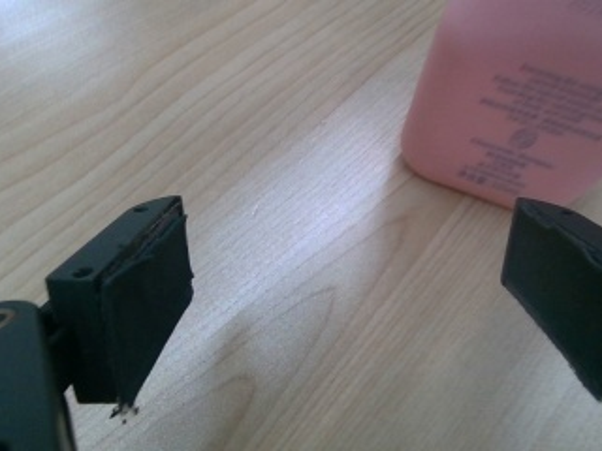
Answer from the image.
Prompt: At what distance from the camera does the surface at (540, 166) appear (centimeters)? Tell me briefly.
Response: It's about 12.7 centimeters away.

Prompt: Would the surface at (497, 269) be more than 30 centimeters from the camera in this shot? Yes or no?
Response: no

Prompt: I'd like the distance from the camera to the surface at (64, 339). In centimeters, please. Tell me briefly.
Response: 6.9 centimeters from the camera.

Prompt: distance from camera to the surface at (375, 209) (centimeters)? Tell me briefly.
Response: 15.8 centimeters from the camera.

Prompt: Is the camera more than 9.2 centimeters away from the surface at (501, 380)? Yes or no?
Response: yes

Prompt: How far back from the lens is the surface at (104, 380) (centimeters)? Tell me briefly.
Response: 7.1 centimeters.

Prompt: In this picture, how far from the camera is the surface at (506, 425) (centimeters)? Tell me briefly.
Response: Looks like 12.5 centimeters.

